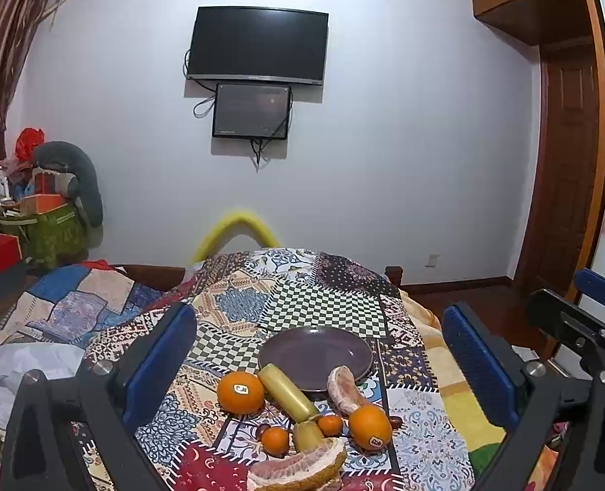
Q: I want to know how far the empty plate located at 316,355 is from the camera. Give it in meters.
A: Depth: 0.514 m.
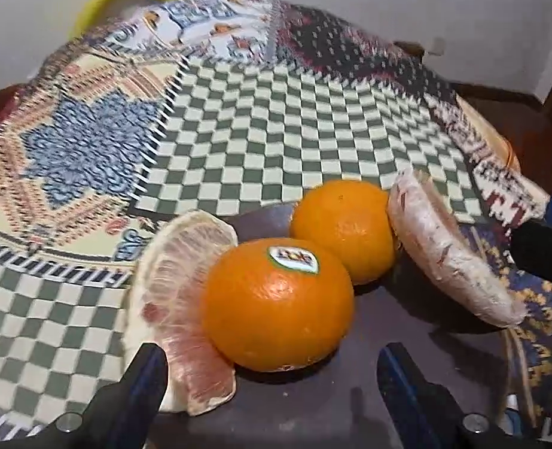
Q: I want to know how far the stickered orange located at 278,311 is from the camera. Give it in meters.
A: Depth: 0.136 m.
